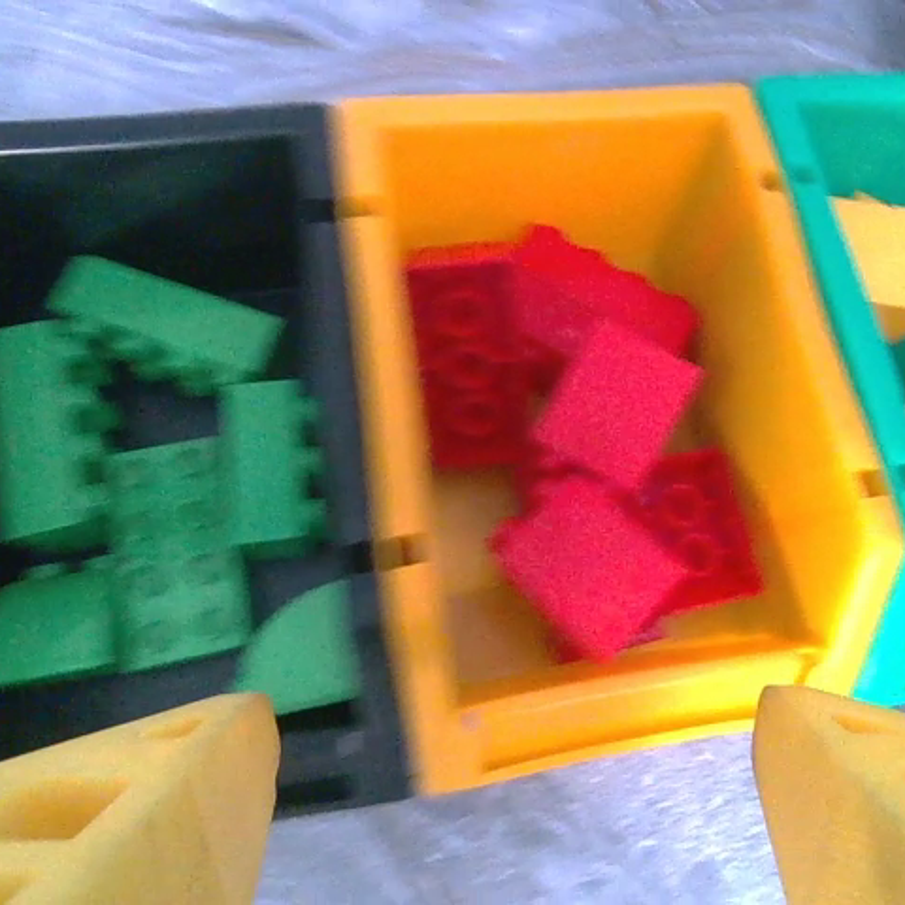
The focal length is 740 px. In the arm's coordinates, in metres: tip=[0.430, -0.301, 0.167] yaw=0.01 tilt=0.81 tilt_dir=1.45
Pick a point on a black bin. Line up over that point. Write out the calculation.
Black bin: pixel (319, 283)
Where the gripper would land: (460, 728)
Offset right in the image ≈ -0.039 m
Offset up in the image ≈ 0.101 m
Image right, in the arm's axes = (cos(yaw), sin(yaw)) = (cos(0.01), sin(0.01)) = (1.000, 0.010)
Image up, in the arm's axes = (-sin(yaw), cos(yaw)) = (-0.010, 1.000)
Move = offset right × image right + offset up × image up = -0.039 × (1.000, 0.010) + 0.101 × (-0.010, 1.000) = (-0.040, 0.101) m
New position = tip + move = (0.430, -0.301) + (-0.040, 0.101) = (0.390, -0.200) m
Distance to move = √((-0.040)² + 0.101²) = 0.109 m
Lined up before moving (within 0.02 m)? 0.109 ≥ 0.02, so no
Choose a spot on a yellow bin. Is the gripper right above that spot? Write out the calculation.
Yellow bin: pixel (551, 134)
Where the gripper would land: (460, 728)
Offset right in the image ≈ 0.020 m
Offset up in the image ≈ 0.158 m
Image right, in the arm's axes = (cos(yaw), sin(yaw)) = (cos(0.01), sin(0.01)) = (1.000, 0.010)
Image up, in the arm's axes = (-sin(yaw), cos(yaw)) = (-0.010, 1.000)
Move = offset right × image right + offset up × image up = 0.020 × (1.000, 0.010) + 0.158 × (-0.010, 1.000) = (0.018, 0.158) m
New position = tip + move = (0.430, -0.301) + (0.018, 0.158) = (0.448, -0.143) m
Distance to move = √(0.018² + 0.158²) = 0.159 m
Lined up (within 0.02 m)? 0.159 ≥ 0.02, so no
